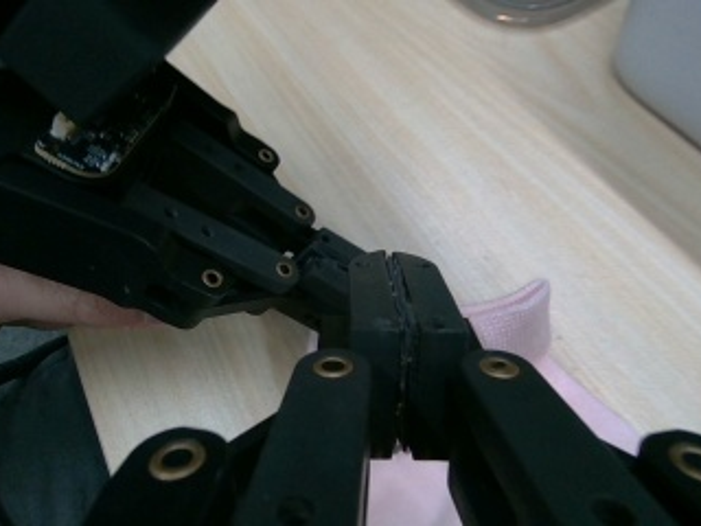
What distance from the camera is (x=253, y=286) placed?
0.130 meters

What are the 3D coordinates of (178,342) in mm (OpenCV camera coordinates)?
(-64, 30, 177)

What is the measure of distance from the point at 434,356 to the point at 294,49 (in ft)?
0.714

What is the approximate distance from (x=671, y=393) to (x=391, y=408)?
0.128 m

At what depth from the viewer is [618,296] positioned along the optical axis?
17.4cm

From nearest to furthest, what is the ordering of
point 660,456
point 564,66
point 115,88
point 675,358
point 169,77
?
point 660,456, point 115,88, point 169,77, point 675,358, point 564,66

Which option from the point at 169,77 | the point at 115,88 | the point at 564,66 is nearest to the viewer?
the point at 115,88

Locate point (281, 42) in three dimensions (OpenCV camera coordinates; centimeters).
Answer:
(-3.6, -11.6, 25.0)

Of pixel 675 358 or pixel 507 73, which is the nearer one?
pixel 675 358

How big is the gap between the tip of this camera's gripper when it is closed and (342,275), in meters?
0.035

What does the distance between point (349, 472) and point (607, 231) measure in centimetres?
17.2

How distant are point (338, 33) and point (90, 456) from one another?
0.254m

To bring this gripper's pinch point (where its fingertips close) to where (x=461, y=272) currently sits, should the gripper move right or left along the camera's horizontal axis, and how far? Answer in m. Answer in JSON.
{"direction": "right", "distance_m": 0.034}

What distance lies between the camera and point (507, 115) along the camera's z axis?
21.7 cm

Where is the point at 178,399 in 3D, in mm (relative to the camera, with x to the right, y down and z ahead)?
(-61, 49, 168)

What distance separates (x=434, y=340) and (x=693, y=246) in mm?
159

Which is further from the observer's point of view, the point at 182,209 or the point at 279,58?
the point at 279,58

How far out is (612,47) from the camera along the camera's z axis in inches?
9.10

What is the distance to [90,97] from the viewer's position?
0.097 metres

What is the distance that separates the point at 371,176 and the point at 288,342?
0.268 ft

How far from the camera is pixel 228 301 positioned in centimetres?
12.4

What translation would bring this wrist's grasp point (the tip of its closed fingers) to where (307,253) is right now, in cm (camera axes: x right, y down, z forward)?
(-2.1, -1.2, 3.4)

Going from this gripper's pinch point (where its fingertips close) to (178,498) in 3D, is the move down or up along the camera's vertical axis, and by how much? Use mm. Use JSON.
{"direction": "down", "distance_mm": 17}

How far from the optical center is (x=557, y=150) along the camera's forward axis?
20.6 centimetres

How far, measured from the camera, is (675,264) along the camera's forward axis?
0.177 metres

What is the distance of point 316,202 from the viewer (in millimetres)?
204

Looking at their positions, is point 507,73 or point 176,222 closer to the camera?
point 176,222
